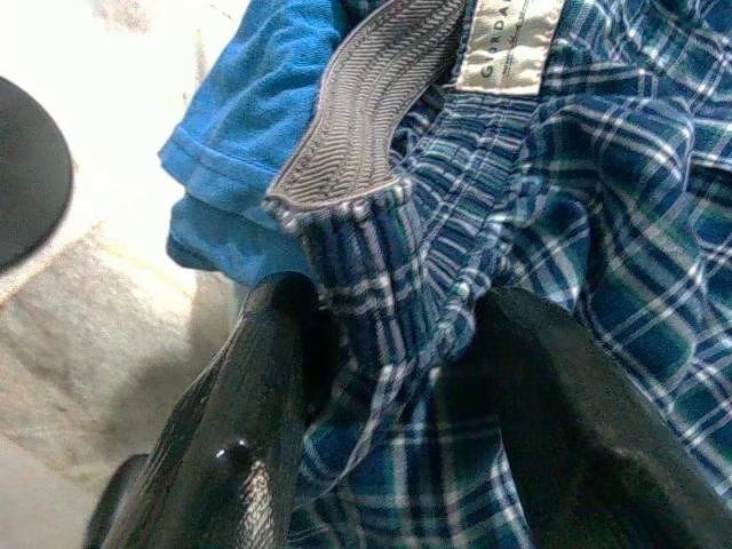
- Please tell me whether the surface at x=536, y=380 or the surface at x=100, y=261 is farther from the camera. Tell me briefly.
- The surface at x=100, y=261 is farther.
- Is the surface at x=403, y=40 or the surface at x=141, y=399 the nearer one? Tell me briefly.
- The surface at x=403, y=40, I think.
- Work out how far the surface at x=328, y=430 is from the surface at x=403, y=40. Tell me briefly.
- My estimate is 0.100 metres.
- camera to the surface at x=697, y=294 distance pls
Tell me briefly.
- Its depth is about 0.089 metres.
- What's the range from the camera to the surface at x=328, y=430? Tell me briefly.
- 0.081 metres, roughly.
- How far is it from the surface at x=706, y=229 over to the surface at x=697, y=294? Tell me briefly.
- I'd say 0.036 metres.
